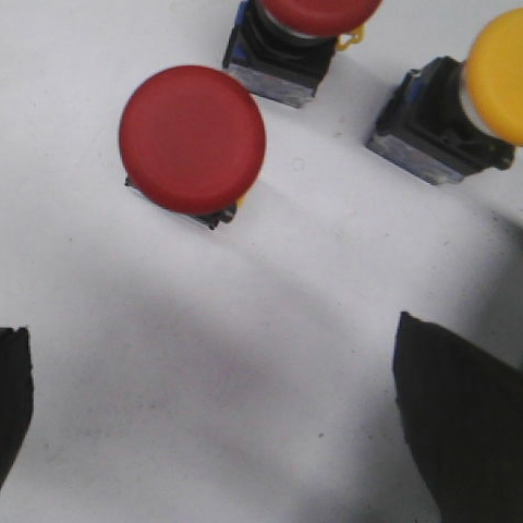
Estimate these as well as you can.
Sweeping your eyes right to left across the picture, which one do you see second, the yellow button at [512, 65] or the red-capped button at [333, 19]?
=> the red-capped button
In the camera's view, should the gripper head right or left to get from the red button at [191, 125] to the red-capped button at [333, 19]?
=> right
Along the camera's left-right direction, which way would the yellow button at [512, 65] have to move to get closer to the red button at [191, 125]: left or right?
=> left
